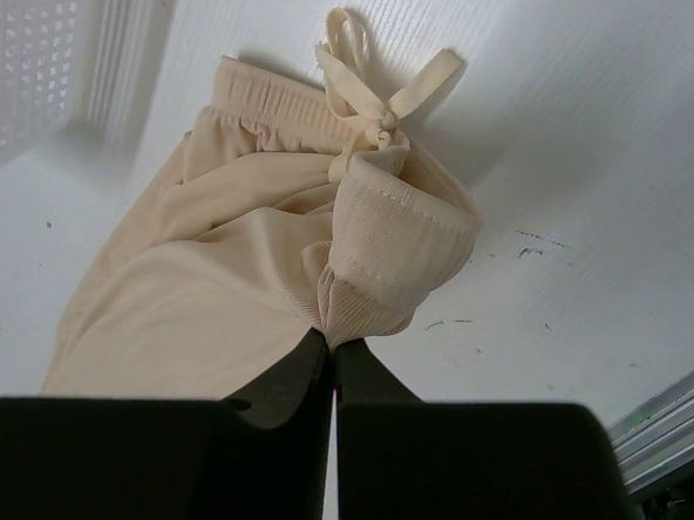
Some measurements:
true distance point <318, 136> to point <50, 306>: 39 cm
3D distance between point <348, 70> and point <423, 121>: 5 cm
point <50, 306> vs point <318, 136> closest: Point <318, 136>
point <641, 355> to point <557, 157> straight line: 14 cm
